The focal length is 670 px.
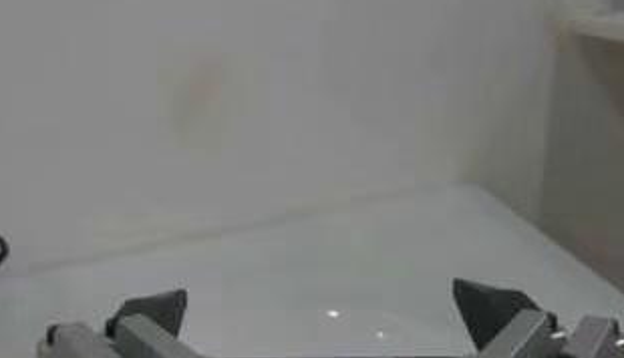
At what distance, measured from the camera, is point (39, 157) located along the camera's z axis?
612 mm

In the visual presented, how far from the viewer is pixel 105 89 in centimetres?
60.6

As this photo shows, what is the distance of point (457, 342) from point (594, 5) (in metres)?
0.45

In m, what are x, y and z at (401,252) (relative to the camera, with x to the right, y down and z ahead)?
(0.078, 0.064, 0.591)

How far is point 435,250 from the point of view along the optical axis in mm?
588

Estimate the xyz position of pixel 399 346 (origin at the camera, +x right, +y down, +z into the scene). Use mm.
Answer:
(55, 106, 432)

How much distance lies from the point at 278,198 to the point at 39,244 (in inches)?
9.30

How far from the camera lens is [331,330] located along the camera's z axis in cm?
46.5

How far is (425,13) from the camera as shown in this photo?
2.152 ft

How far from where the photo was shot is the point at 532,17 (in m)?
0.69

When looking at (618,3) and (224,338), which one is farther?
(618,3)

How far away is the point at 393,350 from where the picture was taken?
1.411 ft

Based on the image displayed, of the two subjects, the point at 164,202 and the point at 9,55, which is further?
the point at 164,202

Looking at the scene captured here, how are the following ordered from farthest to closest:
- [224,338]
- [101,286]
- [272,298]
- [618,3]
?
[618,3] > [101,286] > [272,298] > [224,338]

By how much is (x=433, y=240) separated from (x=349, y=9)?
0.761 ft

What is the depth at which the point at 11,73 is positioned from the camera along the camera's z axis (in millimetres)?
583

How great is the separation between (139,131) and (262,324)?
0.778ft

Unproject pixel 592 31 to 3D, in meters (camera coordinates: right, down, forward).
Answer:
(0.284, -0.150, 0.674)

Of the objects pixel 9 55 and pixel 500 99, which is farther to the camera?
pixel 500 99

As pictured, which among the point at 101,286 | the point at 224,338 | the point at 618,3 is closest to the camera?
the point at 224,338

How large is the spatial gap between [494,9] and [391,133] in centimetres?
16.3

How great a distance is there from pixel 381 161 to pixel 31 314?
362 millimetres

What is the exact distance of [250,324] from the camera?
496 millimetres
